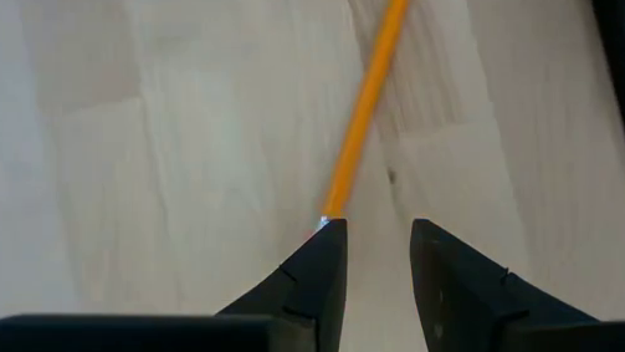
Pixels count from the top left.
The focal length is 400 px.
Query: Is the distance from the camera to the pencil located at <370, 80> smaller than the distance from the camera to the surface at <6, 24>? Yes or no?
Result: Yes
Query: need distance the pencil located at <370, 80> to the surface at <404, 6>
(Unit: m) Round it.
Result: 0.03 meters
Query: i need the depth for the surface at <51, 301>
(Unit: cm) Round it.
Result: 18 centimeters
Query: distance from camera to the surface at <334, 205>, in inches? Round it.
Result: 6 inches
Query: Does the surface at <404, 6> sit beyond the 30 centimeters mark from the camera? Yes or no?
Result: No
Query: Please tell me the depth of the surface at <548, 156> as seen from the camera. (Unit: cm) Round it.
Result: 15 centimeters
